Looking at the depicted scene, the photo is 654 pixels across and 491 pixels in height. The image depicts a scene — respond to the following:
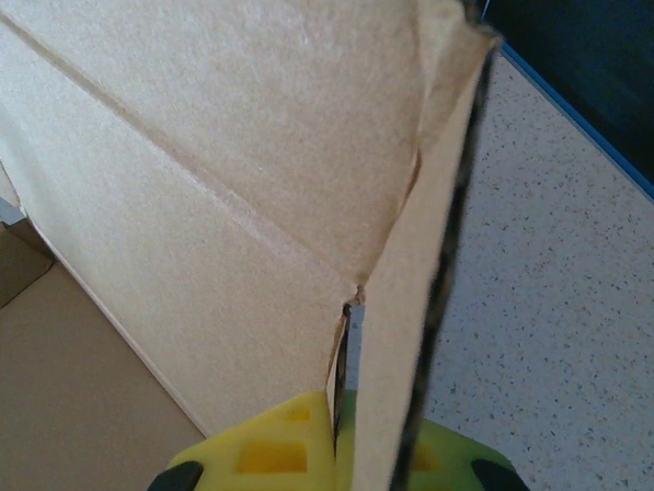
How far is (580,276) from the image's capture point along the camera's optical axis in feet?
1.020

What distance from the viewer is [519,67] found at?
405mm

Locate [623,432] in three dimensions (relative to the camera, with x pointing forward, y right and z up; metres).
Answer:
(0.265, 0.188, -0.118)

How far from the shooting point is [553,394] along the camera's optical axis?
27.7 centimetres

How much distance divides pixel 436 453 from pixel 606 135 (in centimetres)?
40.9

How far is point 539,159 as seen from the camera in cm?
35.7

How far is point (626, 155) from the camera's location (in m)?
0.366

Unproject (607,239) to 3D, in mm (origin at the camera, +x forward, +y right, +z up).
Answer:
(322, 213, 5)

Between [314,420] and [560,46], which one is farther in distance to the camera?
[560,46]

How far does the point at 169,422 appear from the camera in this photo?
279 mm

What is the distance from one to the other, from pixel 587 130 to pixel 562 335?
18.9 cm

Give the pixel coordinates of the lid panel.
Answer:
[229, 130]

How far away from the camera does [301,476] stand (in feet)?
0.196

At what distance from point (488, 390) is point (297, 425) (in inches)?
9.55

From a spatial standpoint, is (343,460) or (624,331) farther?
(624,331)

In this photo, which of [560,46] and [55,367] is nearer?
[55,367]

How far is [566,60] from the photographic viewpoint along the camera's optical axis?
0.384m

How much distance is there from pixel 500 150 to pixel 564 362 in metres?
0.177
